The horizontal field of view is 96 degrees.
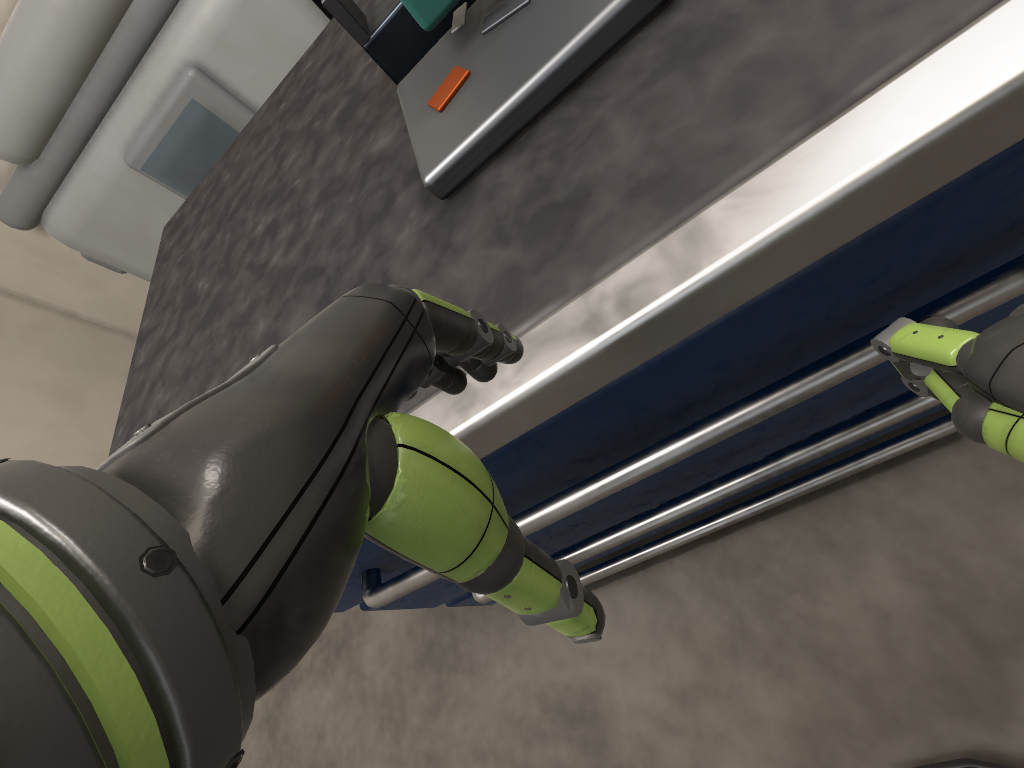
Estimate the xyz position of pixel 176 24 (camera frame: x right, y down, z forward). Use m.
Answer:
(-1.346, -1.442, 1.862)

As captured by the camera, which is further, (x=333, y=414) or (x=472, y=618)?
(x=472, y=618)

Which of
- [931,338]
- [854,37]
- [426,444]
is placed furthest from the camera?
[854,37]

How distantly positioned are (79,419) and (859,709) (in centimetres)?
360.7

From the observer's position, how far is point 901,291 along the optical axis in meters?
0.432

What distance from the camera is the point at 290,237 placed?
24.67 inches

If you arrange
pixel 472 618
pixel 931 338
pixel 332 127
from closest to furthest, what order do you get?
pixel 931 338
pixel 332 127
pixel 472 618

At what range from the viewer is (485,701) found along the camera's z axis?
116.8 centimetres

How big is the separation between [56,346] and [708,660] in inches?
144.88

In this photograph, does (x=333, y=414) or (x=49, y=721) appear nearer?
(x=49, y=721)

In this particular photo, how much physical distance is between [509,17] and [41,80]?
8.235 ft

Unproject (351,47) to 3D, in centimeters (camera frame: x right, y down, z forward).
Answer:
(-25.8, -54.2, 74.7)

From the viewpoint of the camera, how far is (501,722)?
44.35 inches

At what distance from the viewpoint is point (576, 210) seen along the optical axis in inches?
13.22

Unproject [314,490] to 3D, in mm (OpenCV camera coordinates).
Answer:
(-33, 18, 77)

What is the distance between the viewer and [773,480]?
0.900 meters

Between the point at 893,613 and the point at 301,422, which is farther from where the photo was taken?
the point at 893,613

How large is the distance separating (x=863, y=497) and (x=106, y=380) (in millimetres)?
3767

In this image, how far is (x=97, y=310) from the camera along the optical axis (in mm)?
2938

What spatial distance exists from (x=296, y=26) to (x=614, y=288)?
2362mm

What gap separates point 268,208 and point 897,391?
0.970 metres

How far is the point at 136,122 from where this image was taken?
2053 millimetres

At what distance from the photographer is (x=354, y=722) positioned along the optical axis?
137.8 cm
